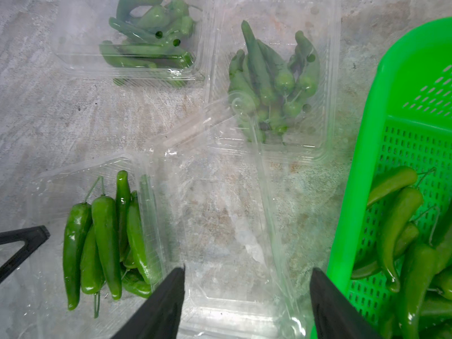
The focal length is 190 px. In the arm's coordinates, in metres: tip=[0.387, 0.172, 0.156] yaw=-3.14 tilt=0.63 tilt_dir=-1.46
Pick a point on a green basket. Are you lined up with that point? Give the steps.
Green basket: at (449, 110)
Spot straight below the gripper: (262, 233)
Gap right in the image ≈ 0.204 m
Gap up in the image ≈ 0.130 m
Image right, in the arm's axes = (cos(yaw), sin(yaw)) = (cos(-3.14), sin(-3.14)) = (-1.000, -0.002)
Image up, in the arm's axes = (-sin(yaw), cos(yaw)) = (0.002, -1.000)
Move = gap right × image right + gap up × image up = 0.204 × (-1.000, -0.002) + 0.130 × (0.002, -1.000) = (-0.204, -0.130) m
Goal = tip + move = (0.387, 0.172) + (-0.204, -0.130) = (0.183, 0.042) m
Length of the move = √((-0.204)² + (-0.130)²) = 0.242 m
Lined up (within 0.02 m)? 0.242 ≥ 0.02, so no
